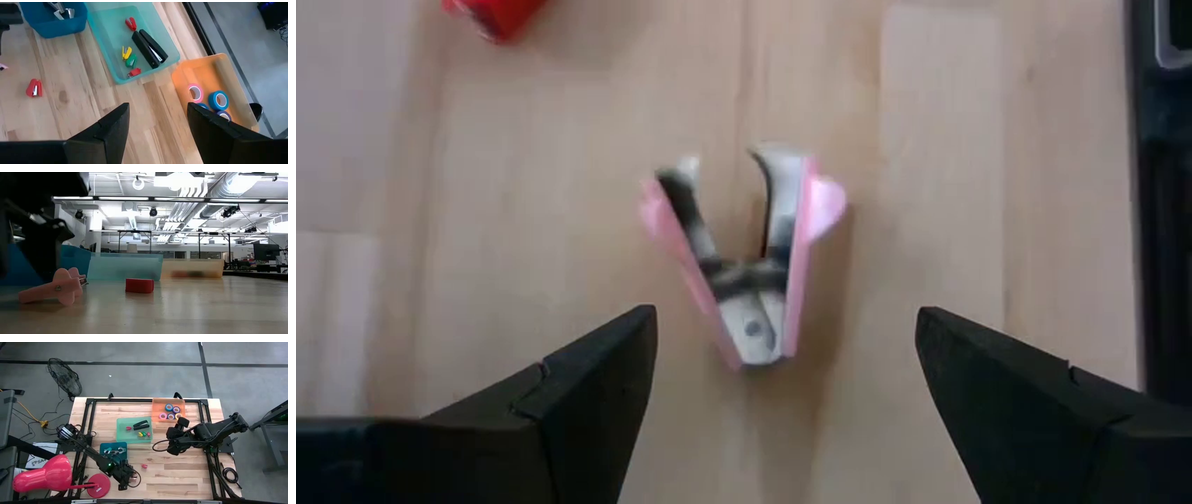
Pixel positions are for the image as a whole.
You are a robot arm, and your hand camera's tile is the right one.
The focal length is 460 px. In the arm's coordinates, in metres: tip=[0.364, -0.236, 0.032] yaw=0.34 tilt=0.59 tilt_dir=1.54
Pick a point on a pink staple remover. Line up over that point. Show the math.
Pink staple remover: pixel (744, 266)
Where the gripper would land: (776, 336)
Gap right in the picture ~ -0.009 m
Gap up in the picture ~ 0.017 m
Picture right, in the arm's axes = (cos(yaw), sin(yaw)) = (cos(0.34), sin(0.34)) = (0.943, 0.333)
Picture up, in the arm's axes = (-sin(yaw), cos(yaw)) = (-0.333, 0.943)
Move = gap right * picture right + gap up * picture up = -0.009 * (0.943, 0.333) + 0.017 * (-0.333, 0.943) = (-0.014, 0.013) m
Goal = tip + move = (0.364, -0.236) + (-0.014, 0.013) = (0.350, -0.223) m
Length of the move = sqrt((-0.014)**2 + 0.013**2) = 0.019 m
Lined up before moving (within 0.02 m)? 0.019 < 0.02, so yes
